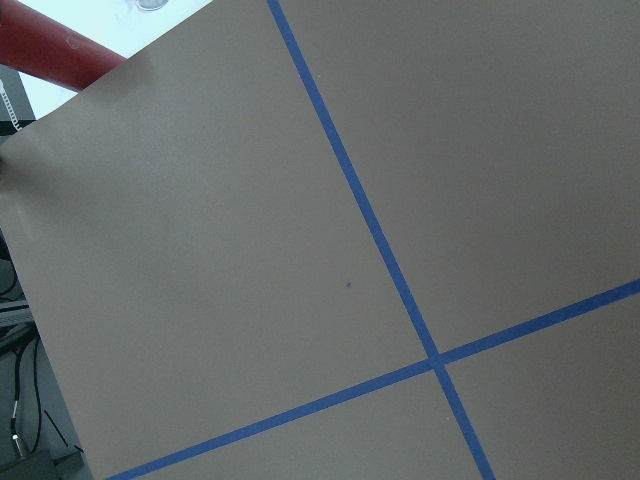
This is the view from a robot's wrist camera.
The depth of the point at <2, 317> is 113.2 cm.
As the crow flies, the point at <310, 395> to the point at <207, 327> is 12.4 cm.
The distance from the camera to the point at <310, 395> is 44.1 cm.
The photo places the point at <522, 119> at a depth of 38.5 cm.
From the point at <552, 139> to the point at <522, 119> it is 2.9 cm.
